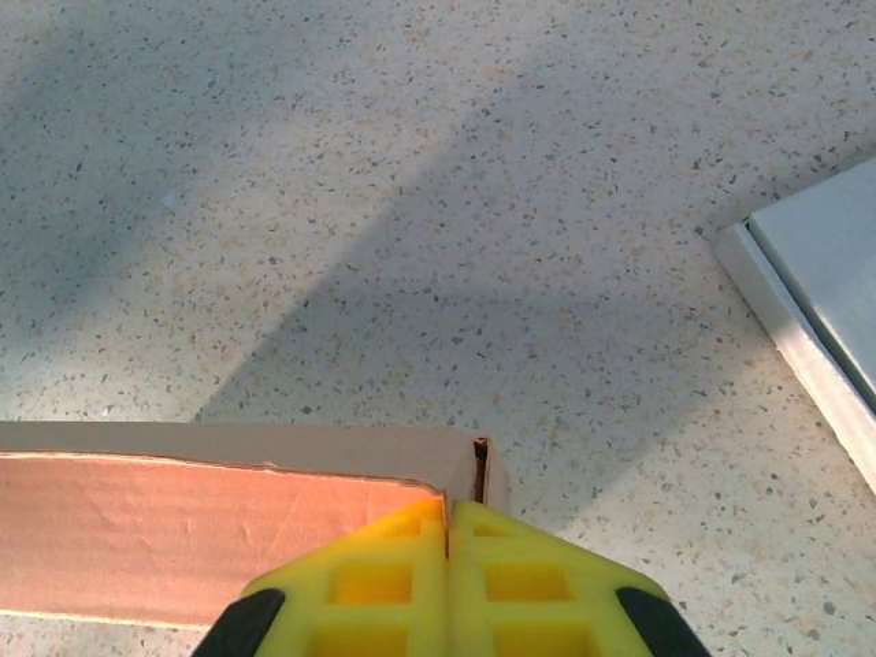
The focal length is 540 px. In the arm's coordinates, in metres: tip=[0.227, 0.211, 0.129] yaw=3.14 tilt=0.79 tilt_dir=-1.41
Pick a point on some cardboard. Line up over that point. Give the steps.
Cardboard: pixel (134, 523)
Going straight down, the gripper lands at: (500, 520)
Offset right in the picture ≈ -0.074 m
Offset up in the picture ≈ 0.002 m
Picture right, in the arm's axes = (cos(yaw), sin(yaw)) = (cos(3.14), sin(3.14)) = (-1.000, 0.002)
Picture up, in the arm's axes = (-sin(yaw), cos(yaw)) = (-0.002, -1.000)
Move = offset right × picture right + offset up × picture up = -0.074 × (-1.000, 0.002) + 0.002 × (-0.002, -1.000) = (0.074, -0.002) m
Goal = tip + move = (0.227, 0.211) + (0.074, -0.002) = (0.301, 0.209) m
Distance to move = √(0.074² + (-0.002)²) = 0.074 m
Already lined up (within 0.02 m)? 0.074 ≥ 0.02, so no
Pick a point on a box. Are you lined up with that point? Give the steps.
Box: pixel (798, 259)
Going straight down, the gripper lands at: (500, 520)
Offset right in the picture ≈ 0.108 m
Offset up in the picture ≈ 0.083 m
Picture right, in the arm's axes = (cos(yaw), sin(yaw)) = (cos(3.14), sin(3.14)) = (-1.000, 0.002)
Picture up, in the arm's axes = (-sin(yaw), cos(yaw)) = (-0.002, -1.000)
Move = offset right × picture right + offset up × picture up = 0.108 × (-1.000, 0.002) + 0.083 × (-0.002, -1.000) = (-0.108, -0.083) m
Goal = tip + move = (0.227, 0.211) + (-0.108, -0.083) = (0.119, 0.128) m
Distance to move = √((-0.108)² + (-0.083)²) = 0.136 m
Lined up (within 0.02 m)? 0.136 ≥ 0.02, so no
